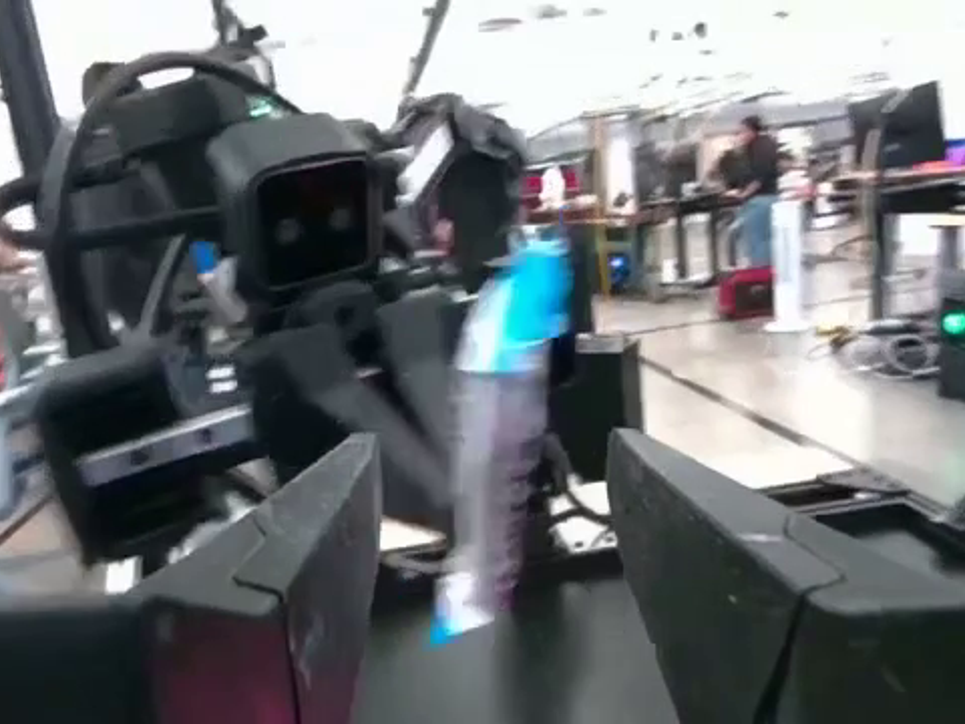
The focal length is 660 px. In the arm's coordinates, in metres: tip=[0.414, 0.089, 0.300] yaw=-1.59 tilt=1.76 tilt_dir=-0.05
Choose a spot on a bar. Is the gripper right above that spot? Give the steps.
Bar: at (489, 421)
Where the gripper would land: (490, 468)
Offset right in the picture ≈ 0.001 m
Offset up in the picture ≈ 0.004 m
Picture right, in the arm's axes = (cos(yaw), sin(yaw)) = (cos(-1.59), sin(-1.59)) = (-0.019, -1.000)
Picture up, in the arm's axes = (-sin(yaw), cos(yaw)) = (1.000, -0.019)
Move = offset right * picture right + offset up * picture up = 0.001 * (-0.019, -1.000) + 0.004 * (1.000, -0.019) = (0.004, -0.001) m
Target = tip + move = (0.414, 0.089) + (0.004, -0.001) = (0.418, 0.088) m
Length of the move = sqrt(0.004^2 + (-0.001)^2) = 0.004 m
Lined up (within 0.02 m)? 0.004 < 0.02, so yes
